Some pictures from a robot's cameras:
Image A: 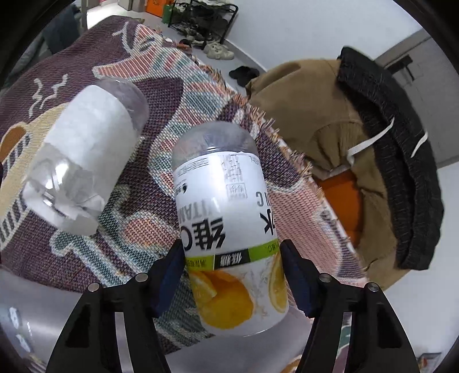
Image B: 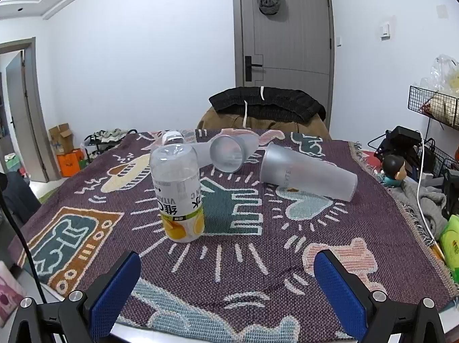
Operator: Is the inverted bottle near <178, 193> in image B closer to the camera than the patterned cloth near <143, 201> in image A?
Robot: no
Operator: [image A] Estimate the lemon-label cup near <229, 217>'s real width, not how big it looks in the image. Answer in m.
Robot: 0.057 m
